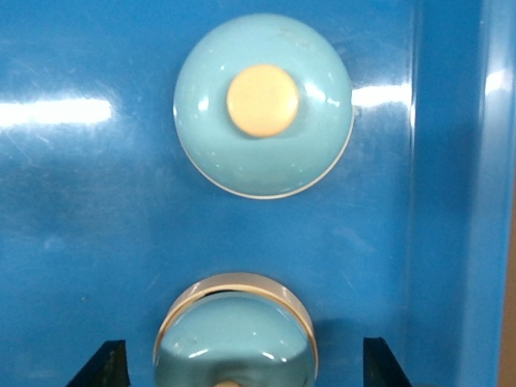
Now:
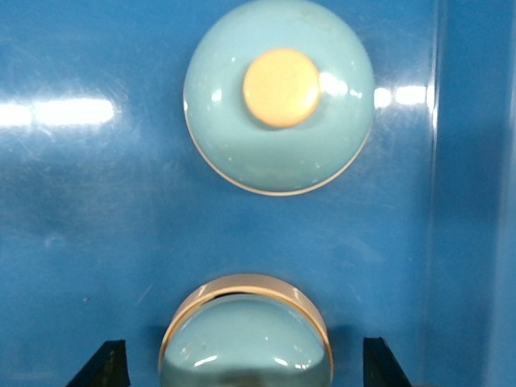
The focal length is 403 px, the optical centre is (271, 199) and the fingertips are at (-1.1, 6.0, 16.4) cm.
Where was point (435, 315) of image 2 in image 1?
[415, 310]
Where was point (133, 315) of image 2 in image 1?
[130, 313]
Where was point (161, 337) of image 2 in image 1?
[156, 333]
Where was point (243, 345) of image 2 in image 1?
[232, 340]
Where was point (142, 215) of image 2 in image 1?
[137, 218]
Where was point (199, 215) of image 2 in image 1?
[191, 217]
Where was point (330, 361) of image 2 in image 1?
[315, 354]
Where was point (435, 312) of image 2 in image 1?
[415, 307]
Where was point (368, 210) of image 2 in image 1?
[350, 211]
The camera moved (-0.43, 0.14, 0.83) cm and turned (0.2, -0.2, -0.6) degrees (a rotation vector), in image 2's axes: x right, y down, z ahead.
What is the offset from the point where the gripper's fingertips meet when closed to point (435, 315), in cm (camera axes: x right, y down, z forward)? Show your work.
In image 1: (415, 310)
Lens distortion: small
Without the rotation = (415, 310) rotated by (-0.2, 0.2, 0.6) degrees = (416, 313)
Shift in x = 416 - 435 = -19 px
Pixels from centre = 416 - 271 = 145 px
Depth = (focal length * move right - pixels from centre * move ahead) / shift = (403 * (-0.43) - 145 * 0.83) / (-19) = (-173.29 - 120.35) / (-19) = -293.64 / (-19) = 15.5 cm
Right of the camera = (x - centre x) * depth / focal length = (435 - 271) * 15.5 / 403 = 6.3 cm
Down from the camera = (y - centre y) * depth / focal length = (315 - 199) * 15.5 / 403 = 4.5 cm
From the fingertips = (right, down, depth) - fingertips = (6.3, 4.5, 15.5) - (-1.1, 6.0, 16.4) = (7.4, -1.5, -0.9) cm
If I closed now, would that point be between the fingertips? no
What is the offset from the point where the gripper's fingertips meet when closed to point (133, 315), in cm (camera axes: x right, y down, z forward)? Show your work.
In image 1: (130, 313)
Lens distortion: small
Without the rotation = (130, 313) rotated by (-0.2, 0.2, 0.6) degrees = (130, 313)
Shift in x = 130 - 133 = -3 px, too small to triangulate
Depth by eye ≈ 15.8 cm
Right of the camera = (x - centre x) * depth / focal length = (133 - 271) * 15.8 / 403 = -5.4 cm
Down from the camera = (y - centre y) * depth / focal length = (315 - 199) * 15.8 / 403 = 4.5 cm
From the fingertips = (right, down, depth) - fingertips = (-5.4, 4.5, 15.8) - (-1.1, 6.0, 16.4) = (-4.3, -1.5, -0.6) cm
If I closed now, would that point be between the fingertips? maybe
